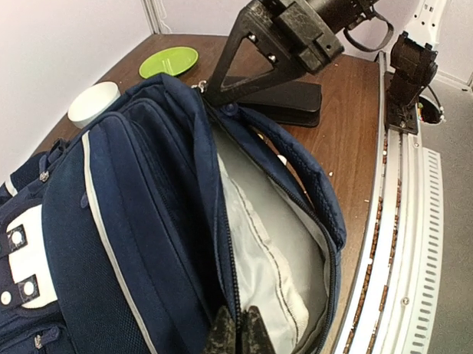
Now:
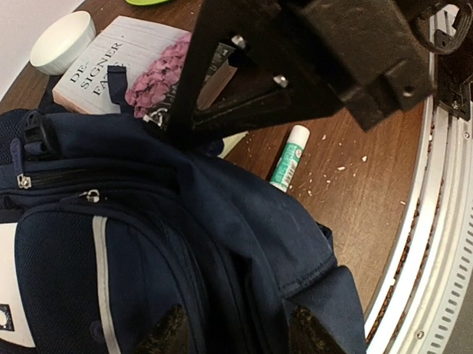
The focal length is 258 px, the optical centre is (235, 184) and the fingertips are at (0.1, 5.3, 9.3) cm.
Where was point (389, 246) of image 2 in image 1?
[360, 233]
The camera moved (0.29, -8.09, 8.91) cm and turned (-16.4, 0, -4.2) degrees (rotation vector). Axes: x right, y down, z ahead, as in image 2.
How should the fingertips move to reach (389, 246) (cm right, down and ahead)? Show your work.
Same point in image 1: (360, 233)
Lens distortion: large, but it mostly cancels out here
Without the rotation = (360, 233) rotated by (16.4, 0, 4.2) degrees = (357, 167)
Disparity in y = 167 - 246 = -79 px
Pixels from centre = 167 - 184 = -17 px
Depth = (focal length × move down - pixels from centre × move ahead) / disparity = (258 × (-8.09) - (-17) × 8.91) / (-79) = (-2087.22 - (-151.47)) / (-79) = -1935.75 / (-79) = 24.5 cm
Right of the camera ≈ 16.9 cm
Down from the camera ≈ 6.8 cm
Offset = (right, down, depth) - fingertips = (16.9, 6.8, 24.5) - (0.1, 5.3, 9.3) = (16.8, 1.5, 15.2) cm
Would closing now pinch that exact spot? no
